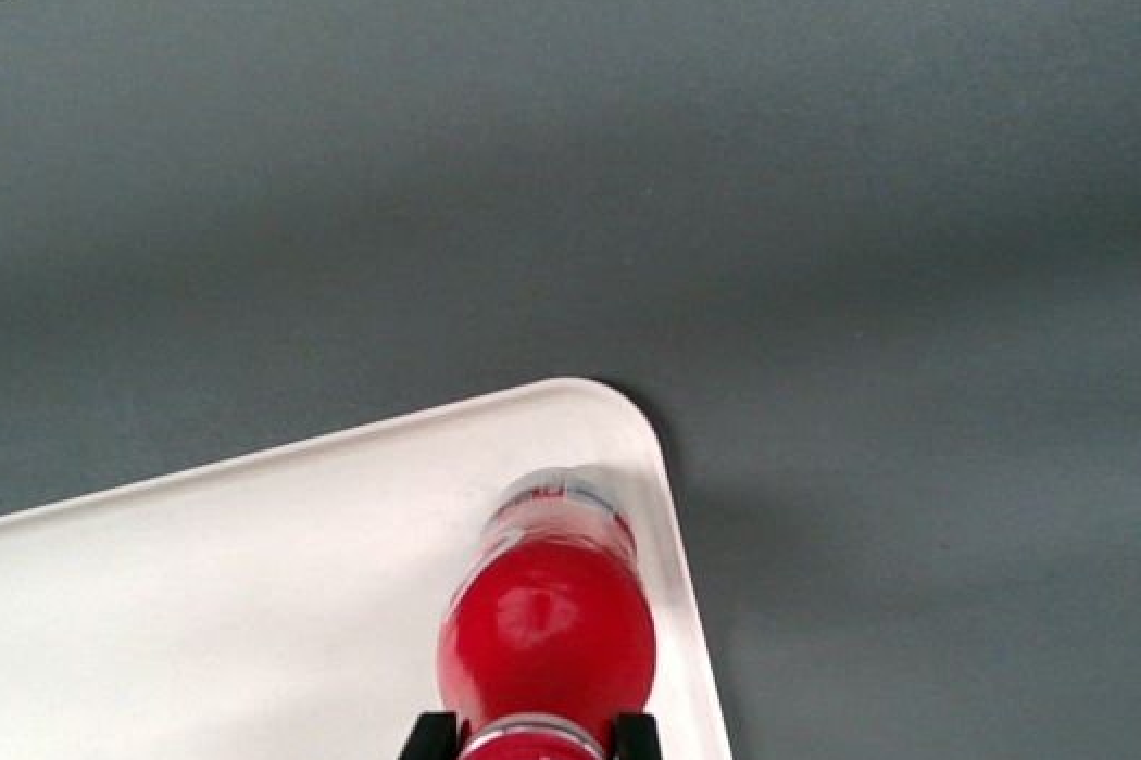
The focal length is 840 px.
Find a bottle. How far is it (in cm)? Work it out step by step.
Position in the image: (546, 646)
Edges: (444, 703), (644, 703)
Apparent size = 644 - 444 = 200 px
Physical size ~ 3.9 cm
Distance from the camera = focal length * physical size / apparent size = 840 * 3.9 / 200 = 16.4 cm
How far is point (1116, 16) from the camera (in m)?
0.291
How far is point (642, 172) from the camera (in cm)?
30.7
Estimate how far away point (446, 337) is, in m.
0.317
